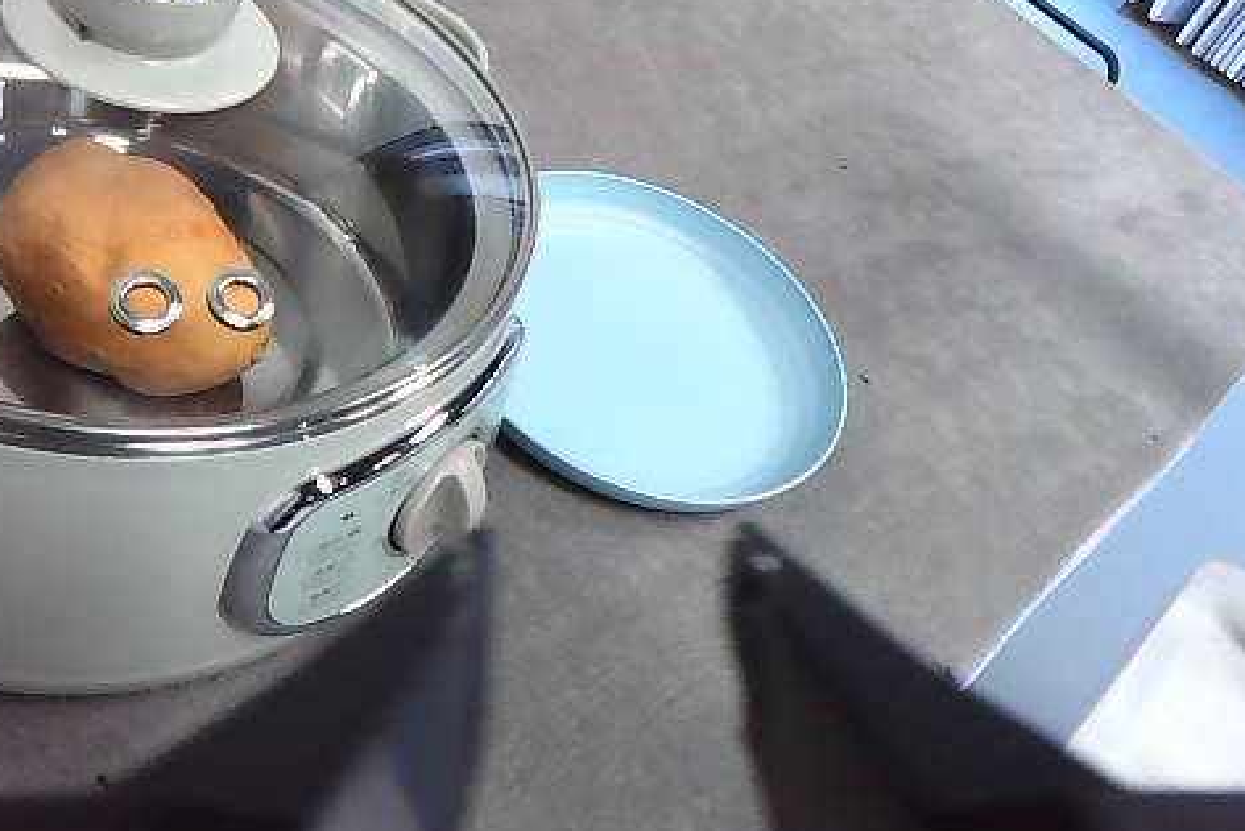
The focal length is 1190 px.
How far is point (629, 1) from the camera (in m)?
0.79
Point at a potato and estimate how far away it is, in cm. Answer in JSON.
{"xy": [122, 267], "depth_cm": 35.8}
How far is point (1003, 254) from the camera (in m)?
0.73
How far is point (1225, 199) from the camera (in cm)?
89.9
